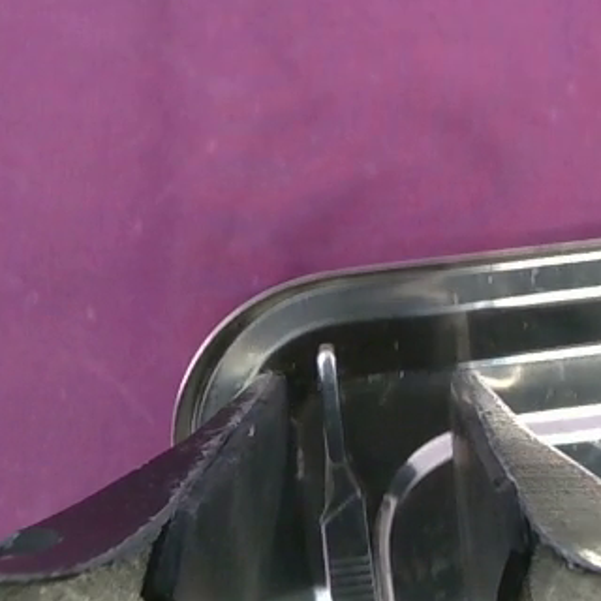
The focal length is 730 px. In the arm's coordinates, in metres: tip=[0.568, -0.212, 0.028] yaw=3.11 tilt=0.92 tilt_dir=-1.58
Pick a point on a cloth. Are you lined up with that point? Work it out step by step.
Cloth: at (104, 109)
Where the gripper would land if lowered vertically: (371, 381)
Gap right in the image ≈ -0.058 m
Gap up in the image ≈ 0.057 m
Image right, in the arm's axes = (cos(yaw), sin(yaw)) = (cos(3.11), sin(3.11)) = (-1.000, 0.032)
Image up, in the arm's axes = (-sin(yaw), cos(yaw)) = (-0.032, -1.000)
Move = gap right · image right + gap up · image up = -0.058 · (-1.000, 0.032) + 0.057 · (-0.032, -1.000) = (0.056, -0.059) m
New position = tip + move = (0.568, -0.212) + (0.056, -0.059) = (0.624, -0.271) m
Length of the move = √(0.056² + (-0.059)²) = 0.081 m
Lined up (within 0.02 m)? 0.081 ≥ 0.02, so no
